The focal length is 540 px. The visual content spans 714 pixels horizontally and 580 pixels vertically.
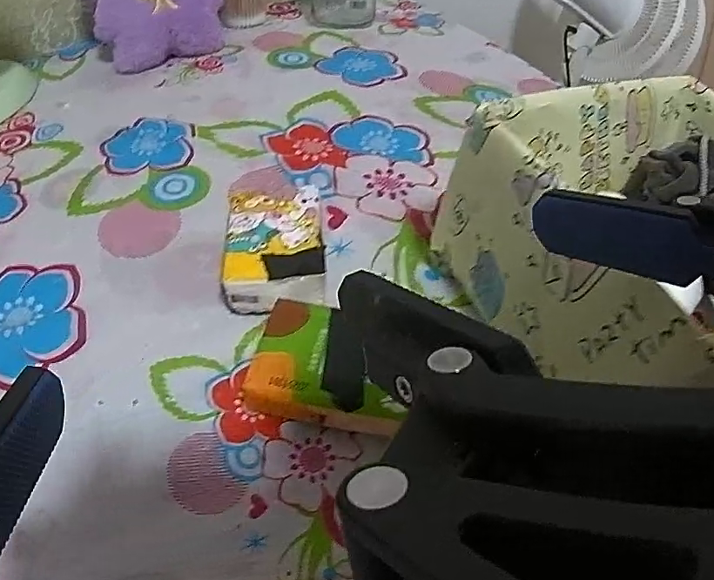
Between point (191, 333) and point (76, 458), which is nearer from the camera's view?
point (76, 458)

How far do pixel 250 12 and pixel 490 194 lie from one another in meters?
0.448

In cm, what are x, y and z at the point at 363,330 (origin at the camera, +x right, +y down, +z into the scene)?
(0.1, 0.8, 11.1)

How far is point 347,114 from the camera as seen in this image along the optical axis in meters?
0.408

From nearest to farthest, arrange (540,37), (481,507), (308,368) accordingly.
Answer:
1. (481,507)
2. (308,368)
3. (540,37)

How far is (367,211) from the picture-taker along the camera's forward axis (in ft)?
1.064

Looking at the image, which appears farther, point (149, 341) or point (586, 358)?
point (149, 341)

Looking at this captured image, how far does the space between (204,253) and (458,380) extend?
0.784 ft

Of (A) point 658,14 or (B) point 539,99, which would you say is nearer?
(B) point 539,99

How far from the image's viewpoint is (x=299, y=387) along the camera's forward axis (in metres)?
0.210

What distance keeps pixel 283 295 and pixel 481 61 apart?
14.62 inches

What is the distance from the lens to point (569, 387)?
0.070m

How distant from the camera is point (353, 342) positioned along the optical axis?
0.743ft

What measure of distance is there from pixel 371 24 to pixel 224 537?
21.30 inches

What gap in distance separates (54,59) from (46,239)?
0.334 m

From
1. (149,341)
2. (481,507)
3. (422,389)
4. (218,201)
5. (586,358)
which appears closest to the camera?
(481,507)

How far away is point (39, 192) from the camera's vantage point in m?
0.325

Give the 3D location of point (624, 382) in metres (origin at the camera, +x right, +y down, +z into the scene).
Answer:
(0.096, 0.035, 0.173)

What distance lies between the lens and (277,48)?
0.501 metres

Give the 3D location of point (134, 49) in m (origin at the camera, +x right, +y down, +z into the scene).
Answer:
(-0.208, -0.230, 0.443)

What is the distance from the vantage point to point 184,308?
0.872 ft

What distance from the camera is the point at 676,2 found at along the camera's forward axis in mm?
609

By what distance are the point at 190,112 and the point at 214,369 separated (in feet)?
0.829
